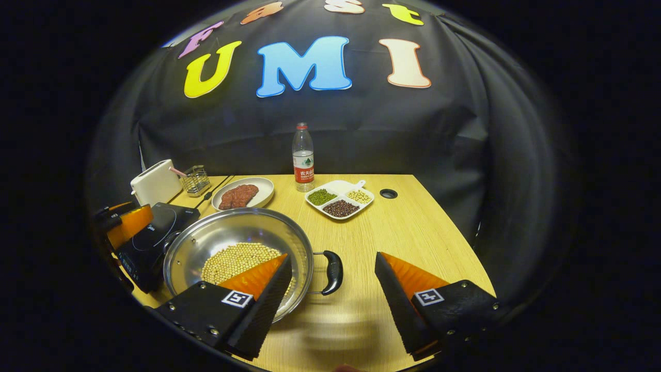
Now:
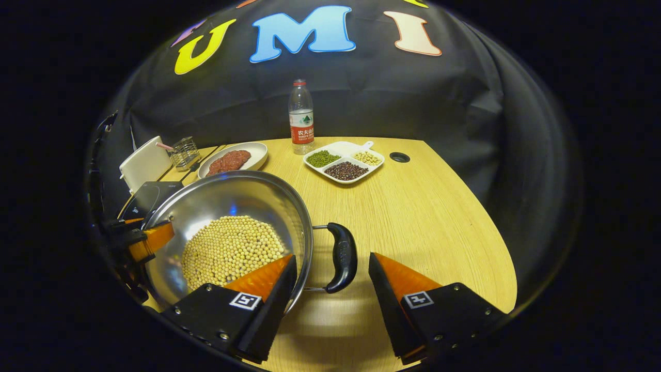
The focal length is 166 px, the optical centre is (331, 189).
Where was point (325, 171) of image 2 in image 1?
[323, 209]
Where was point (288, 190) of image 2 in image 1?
[292, 224]
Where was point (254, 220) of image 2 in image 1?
[266, 247]
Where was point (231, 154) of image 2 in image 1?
[241, 188]
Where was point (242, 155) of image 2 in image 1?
[251, 189]
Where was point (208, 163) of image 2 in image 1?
[220, 194]
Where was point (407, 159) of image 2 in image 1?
[395, 195]
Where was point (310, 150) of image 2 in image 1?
[311, 188]
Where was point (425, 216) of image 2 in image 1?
[404, 245]
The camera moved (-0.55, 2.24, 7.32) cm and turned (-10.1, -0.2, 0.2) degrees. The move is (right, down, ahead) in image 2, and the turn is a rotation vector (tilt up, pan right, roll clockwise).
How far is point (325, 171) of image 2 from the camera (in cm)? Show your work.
In image 1: (323, 209)
Lens distortion: small
With the camera's turn undone = (323, 209) rotated by (10.1, 0.2, -0.2) degrees = (324, 180)
Shift in y = 180 - 171 = 9 px, too small to triangulate
Depth by eye ≈ 34.2 cm
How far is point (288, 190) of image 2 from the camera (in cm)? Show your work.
In image 1: (292, 224)
Lens distortion: too large to triangulate
Depth by eye ≈ 19.5 cm
